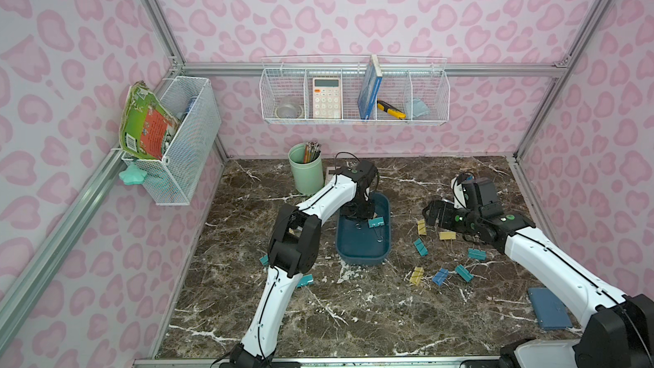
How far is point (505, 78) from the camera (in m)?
1.024
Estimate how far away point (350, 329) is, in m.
0.825
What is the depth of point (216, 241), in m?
1.002
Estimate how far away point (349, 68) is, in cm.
94.1
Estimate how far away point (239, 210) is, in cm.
107.7
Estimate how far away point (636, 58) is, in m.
0.762
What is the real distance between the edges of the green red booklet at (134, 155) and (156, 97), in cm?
17.1
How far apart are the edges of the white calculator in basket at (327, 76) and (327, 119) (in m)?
0.133
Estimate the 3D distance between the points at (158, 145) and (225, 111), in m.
0.365
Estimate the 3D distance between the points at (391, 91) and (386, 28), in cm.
18.6
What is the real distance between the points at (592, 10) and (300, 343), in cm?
119.3
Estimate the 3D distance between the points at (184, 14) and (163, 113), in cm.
29.4
